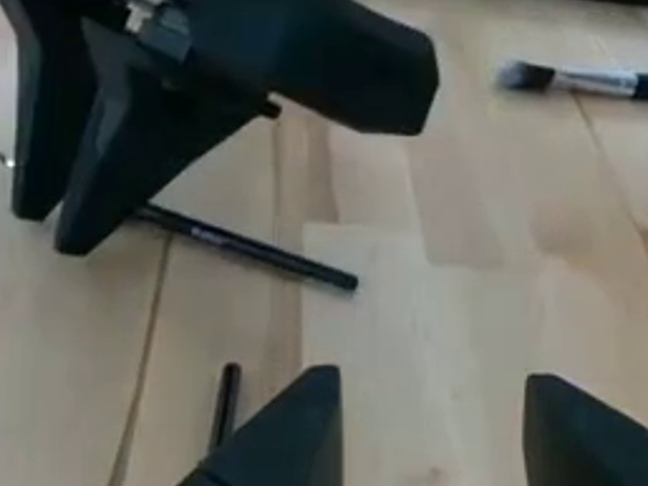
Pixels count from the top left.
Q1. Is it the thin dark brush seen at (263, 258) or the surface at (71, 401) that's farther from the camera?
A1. the thin dark brush seen at (263, 258)

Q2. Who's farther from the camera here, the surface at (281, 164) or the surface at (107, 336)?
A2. the surface at (281, 164)

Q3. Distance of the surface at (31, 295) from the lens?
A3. roughly 251 millimetres

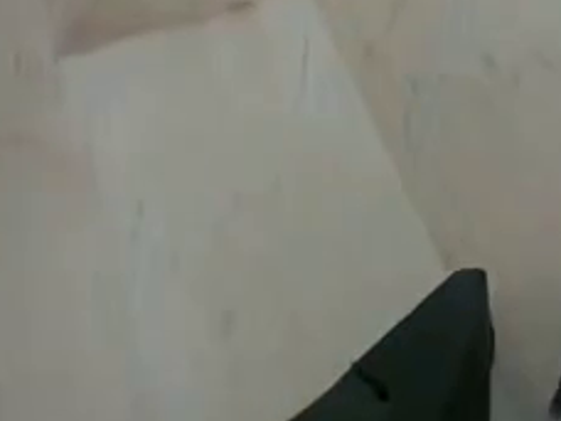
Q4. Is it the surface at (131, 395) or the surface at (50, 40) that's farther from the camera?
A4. the surface at (50, 40)

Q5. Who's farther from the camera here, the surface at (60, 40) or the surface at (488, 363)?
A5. the surface at (60, 40)

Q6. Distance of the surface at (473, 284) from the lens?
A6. roughly 98 millimetres

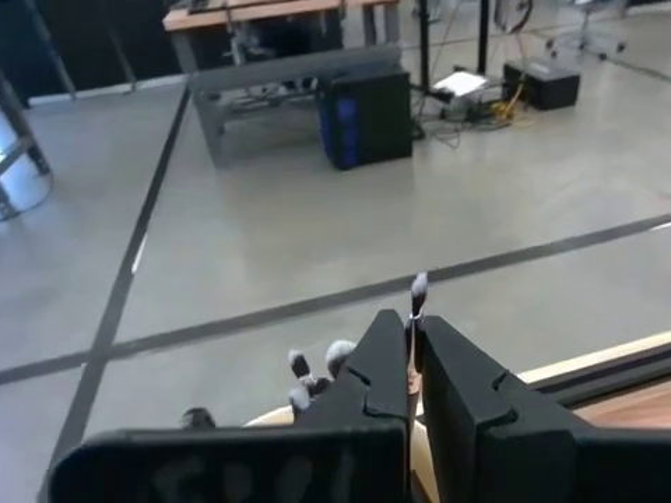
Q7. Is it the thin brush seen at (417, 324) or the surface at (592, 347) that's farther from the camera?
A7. the surface at (592, 347)

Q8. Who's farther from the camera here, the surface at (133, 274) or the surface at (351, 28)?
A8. the surface at (351, 28)

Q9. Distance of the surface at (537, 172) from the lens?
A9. roughly 2255 millimetres

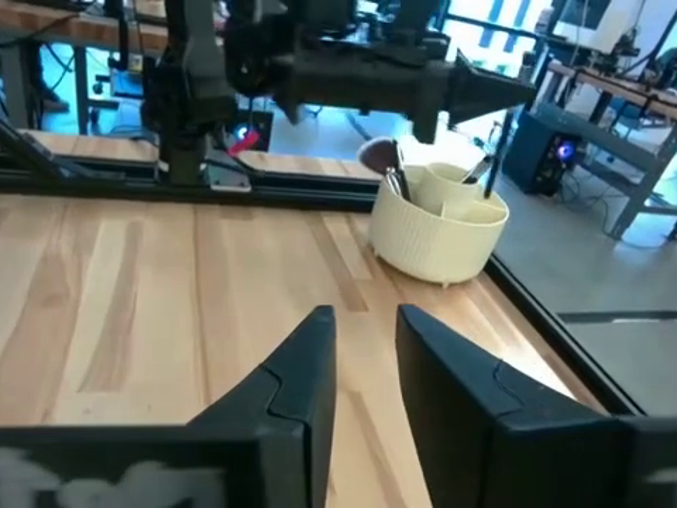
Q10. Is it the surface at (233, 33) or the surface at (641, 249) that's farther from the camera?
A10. the surface at (641, 249)

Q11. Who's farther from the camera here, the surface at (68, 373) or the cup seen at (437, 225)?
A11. the cup seen at (437, 225)

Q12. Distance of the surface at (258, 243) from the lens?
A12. roughly 522 millimetres

